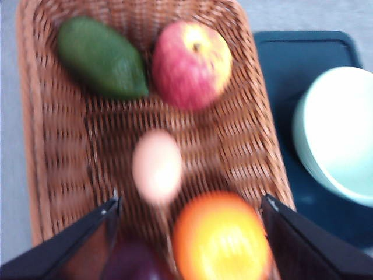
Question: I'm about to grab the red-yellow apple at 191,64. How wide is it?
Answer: Something like 7.0cm.

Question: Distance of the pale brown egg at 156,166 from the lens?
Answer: Depth: 21.6cm.

